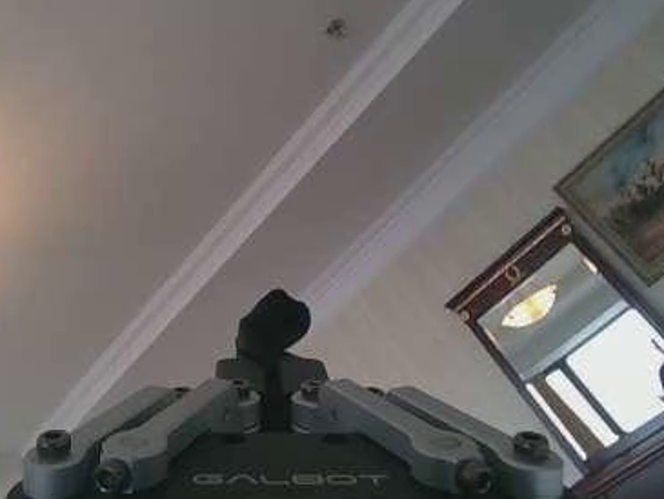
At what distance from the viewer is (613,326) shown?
337.4 cm

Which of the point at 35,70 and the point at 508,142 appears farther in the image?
the point at 508,142

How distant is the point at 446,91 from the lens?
3.279m

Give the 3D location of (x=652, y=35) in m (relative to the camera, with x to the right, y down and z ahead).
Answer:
(1.418, -0.962, 3.347)

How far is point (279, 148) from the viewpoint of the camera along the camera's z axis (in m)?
3.094

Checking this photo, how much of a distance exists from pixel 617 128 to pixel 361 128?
47.37 inches

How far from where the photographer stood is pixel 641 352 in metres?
3.315

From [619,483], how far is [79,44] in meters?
2.536

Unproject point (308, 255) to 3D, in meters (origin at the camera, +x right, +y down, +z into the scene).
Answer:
(-0.135, 0.033, 3.782)

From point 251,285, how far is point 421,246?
3.049 feet

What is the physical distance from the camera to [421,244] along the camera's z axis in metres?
3.900

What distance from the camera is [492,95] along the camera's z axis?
354.2 centimetres

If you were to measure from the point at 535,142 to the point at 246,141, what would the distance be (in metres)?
1.502

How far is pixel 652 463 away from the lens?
286.8cm

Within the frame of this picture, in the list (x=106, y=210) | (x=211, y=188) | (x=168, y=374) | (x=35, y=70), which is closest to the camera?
(x=35, y=70)

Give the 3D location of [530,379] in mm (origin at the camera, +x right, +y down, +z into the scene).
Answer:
(918, 610, 3556)

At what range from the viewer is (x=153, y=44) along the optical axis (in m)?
2.222

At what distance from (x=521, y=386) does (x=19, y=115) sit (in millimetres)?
2579

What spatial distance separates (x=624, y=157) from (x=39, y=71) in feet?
8.448

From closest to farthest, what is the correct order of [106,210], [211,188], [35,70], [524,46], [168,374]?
[35,70] < [106,210] < [211,188] < [524,46] < [168,374]

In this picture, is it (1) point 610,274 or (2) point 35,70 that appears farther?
(1) point 610,274

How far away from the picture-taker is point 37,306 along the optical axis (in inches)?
115.84

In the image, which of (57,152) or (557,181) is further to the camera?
(557,181)
